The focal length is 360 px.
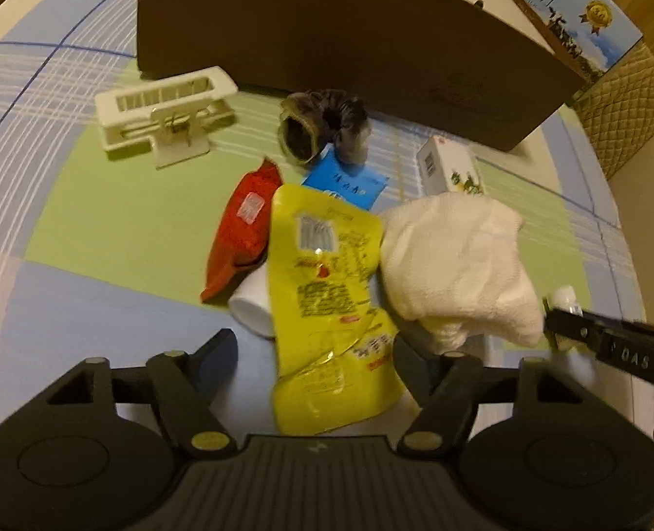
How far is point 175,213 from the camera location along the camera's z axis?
0.603 feet

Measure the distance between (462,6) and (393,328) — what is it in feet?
0.66

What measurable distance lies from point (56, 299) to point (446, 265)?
19.1cm

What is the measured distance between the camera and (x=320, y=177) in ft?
0.71

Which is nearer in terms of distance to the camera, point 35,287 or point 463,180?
point 35,287

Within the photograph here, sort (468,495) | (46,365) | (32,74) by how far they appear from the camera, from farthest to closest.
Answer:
1. (32,74)
2. (46,365)
3. (468,495)

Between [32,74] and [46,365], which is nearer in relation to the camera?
[46,365]

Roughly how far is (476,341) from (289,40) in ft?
0.75

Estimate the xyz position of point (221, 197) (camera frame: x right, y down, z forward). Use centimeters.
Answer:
(-6.0, -3.8, 19.8)

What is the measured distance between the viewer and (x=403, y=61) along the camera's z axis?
8.64 inches

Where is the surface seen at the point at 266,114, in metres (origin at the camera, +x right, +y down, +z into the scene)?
(-0.042, -0.105, 0.235)

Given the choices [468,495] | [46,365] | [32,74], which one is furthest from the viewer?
[32,74]

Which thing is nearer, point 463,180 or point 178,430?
point 178,430

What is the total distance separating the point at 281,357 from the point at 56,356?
108mm

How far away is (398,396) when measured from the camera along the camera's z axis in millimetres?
175

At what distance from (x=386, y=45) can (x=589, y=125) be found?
0.80 meters

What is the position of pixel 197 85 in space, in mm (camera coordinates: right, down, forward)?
(-80, -112, 197)

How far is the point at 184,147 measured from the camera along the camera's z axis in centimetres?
19.3

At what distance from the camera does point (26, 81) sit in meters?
0.17

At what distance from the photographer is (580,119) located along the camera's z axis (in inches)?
25.75

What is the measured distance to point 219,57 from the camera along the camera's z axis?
20.6cm

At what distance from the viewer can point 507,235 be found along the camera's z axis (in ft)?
0.58

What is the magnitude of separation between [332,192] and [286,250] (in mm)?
80
